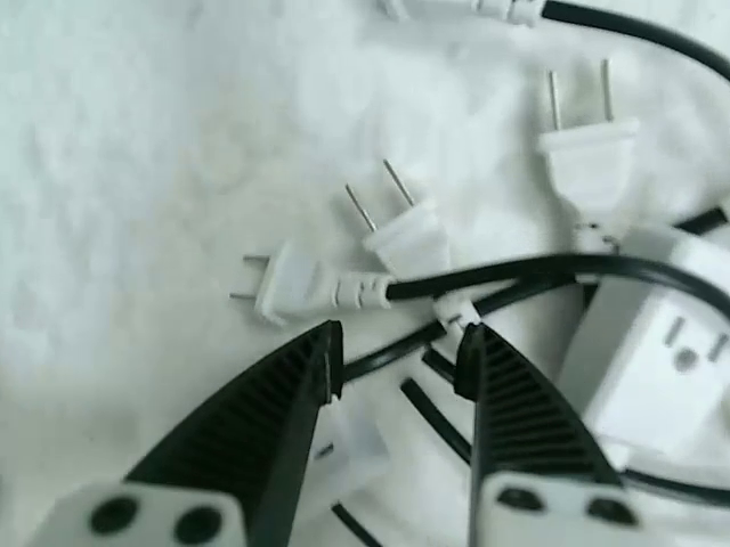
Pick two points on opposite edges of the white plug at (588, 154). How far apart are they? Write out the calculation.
True span ≈ 2.1 cm
Edges: (540, 148), (632, 160)
Span in the image = √((632 - 540)² + (160 - 148)²) = 93 px
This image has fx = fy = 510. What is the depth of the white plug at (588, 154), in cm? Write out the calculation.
Depth = focal length × true span / span in the image = 510 × 2.1 / 93 = 11.5 cm
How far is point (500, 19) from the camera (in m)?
0.127
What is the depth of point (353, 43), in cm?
14.8
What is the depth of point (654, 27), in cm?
11.8
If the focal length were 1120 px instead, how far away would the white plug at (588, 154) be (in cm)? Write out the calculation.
Depth = focal length × true span / span in the image = 1120 × 2.1 / 93 = 25.3 cm
